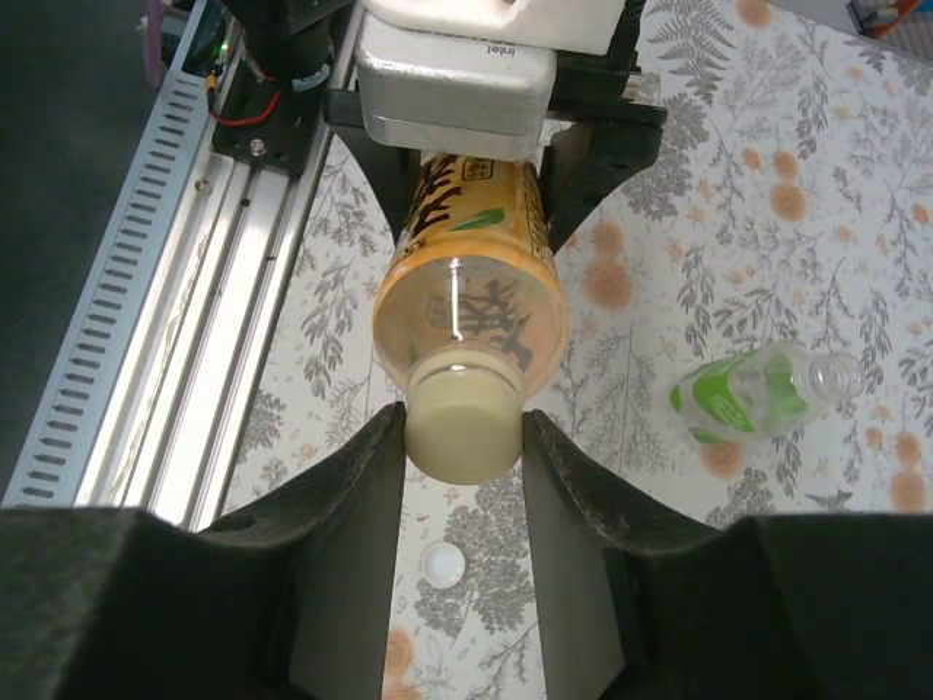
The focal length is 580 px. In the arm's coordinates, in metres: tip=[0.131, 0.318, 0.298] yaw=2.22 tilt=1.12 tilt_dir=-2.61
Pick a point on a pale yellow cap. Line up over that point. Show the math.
Pale yellow cap: at (464, 445)
Going straight down, the gripper lands at: (462, 421)
Offset right in the image ≈ 0.000 m
Offset up in the image ≈ -0.007 m
Image right, in the arm's axes = (cos(yaw), sin(yaw)) = (cos(2.22), sin(2.22)) = (-0.605, 0.797)
Image up, in the arm's axes = (-sin(yaw), cos(yaw)) = (-0.797, -0.605)
Move = offset right × image right + offset up × image up = 0.000 × (-0.605, 0.797) + (-0.007) × (-0.797, -0.605) = (0.006, 0.004) m
Target = tip + move = (0.131, 0.318) + (0.006, 0.004) = (0.137, 0.322) m
Distance to move = √(0.006² + 0.004²) = 0.007 m
Already lined up (within 0.02 m)? 0.007 < 0.02, so yes
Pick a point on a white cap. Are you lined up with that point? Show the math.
White cap: at (440, 562)
Going straight down, the gripper lands at: (462, 421)
Offset right in the image ≈ 0.051 m, after correcting for the viewing angle (in raw pixels, the point is left of the landing spot)
Offset up in the image ≈ -0.071 m
Image right, in the arm's axes = (cos(yaw), sin(yaw)) = (cos(2.22), sin(2.22)) = (-0.605, 0.797)
Image up, in the arm's axes = (-sin(yaw), cos(yaw)) = (-0.797, -0.605)
Move = offset right × image right + offset up × image up = 0.051 × (-0.605, 0.797) + (-0.071) × (-0.797, -0.605) = (0.026, 0.084) m
Target = tip + move = (0.131, 0.318) + (0.026, 0.084) = (0.157, 0.402) m
Distance to move = √(0.026² + 0.084²) = 0.088 m
Lined up (within 0.02 m)? 0.088 ≥ 0.02, so no
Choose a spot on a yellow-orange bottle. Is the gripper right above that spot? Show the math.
Yellow-orange bottle: at (467, 298)
Going straight down, the gripper lands at: (462, 421)
Offset right in the image ≈ 0.002 m
Offset up in the image ≈ 0.034 m
Image right, in the arm's axes = (cos(yaw), sin(yaw)) = (cos(2.22), sin(2.22)) = (-0.605, 0.797)
Image up, in the arm's axes = (-sin(yaw), cos(yaw)) = (-0.797, -0.605)
Move = offset right × image right + offset up × image up = 0.002 × (-0.605, 0.797) + 0.034 × (-0.797, -0.605) = (-0.028, -0.019) m
Target = tip + move = (0.131, 0.318) + (-0.028, -0.019) = (0.103, 0.299) m
Distance to move = √((-0.028)² + (-0.019)²) = 0.034 m
Lined up (within 0.02 m)? 0.034 ≥ 0.02, so no
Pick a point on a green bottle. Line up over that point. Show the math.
Green bottle: at (736, 397)
Going straight down, the gripper lands at: (462, 421)
Offset right in the image ≈ 0.234 m
Offset up in the image ≈ 0.042 m
Image right, in the arm's axes = (cos(yaw), sin(yaw)) = (cos(2.22), sin(2.22)) = (-0.605, 0.797)
Image up, in the arm's axes = (-sin(yaw), cos(yaw)) = (-0.797, -0.605)
Move = offset right × image right + offset up × image up = 0.234 × (-0.605, 0.797) + 0.042 × (-0.797, -0.605) = (-0.175, 0.161) m
Target = tip + move = (0.131, 0.318) + (-0.175, 0.161) = (-0.044, 0.479) m
Distance to move = √((-0.175)² + 0.161²) = 0.238 m
Already lined up (within 0.02 m)? 0.238 ≥ 0.02, so no
